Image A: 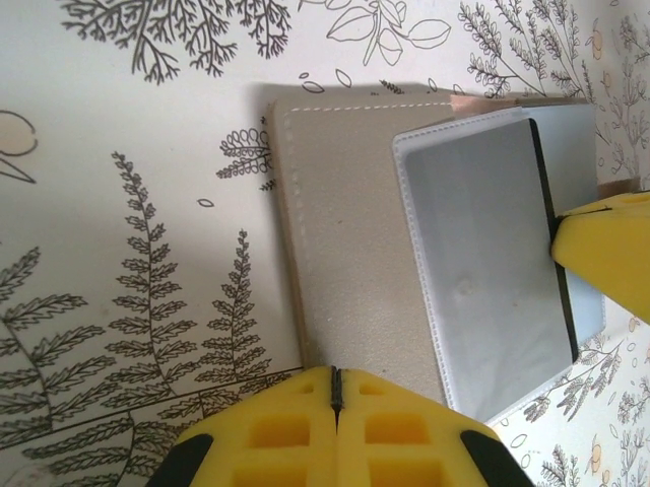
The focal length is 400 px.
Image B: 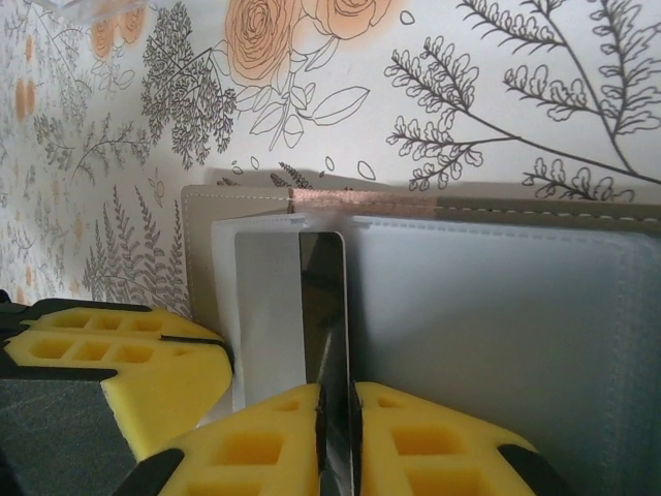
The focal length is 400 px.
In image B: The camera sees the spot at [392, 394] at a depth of 8.2 cm.
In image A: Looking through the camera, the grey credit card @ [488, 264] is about 12.2 cm away.
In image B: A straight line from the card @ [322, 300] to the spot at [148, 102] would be 14.4 cm long.
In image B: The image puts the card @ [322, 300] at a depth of 10.7 cm.
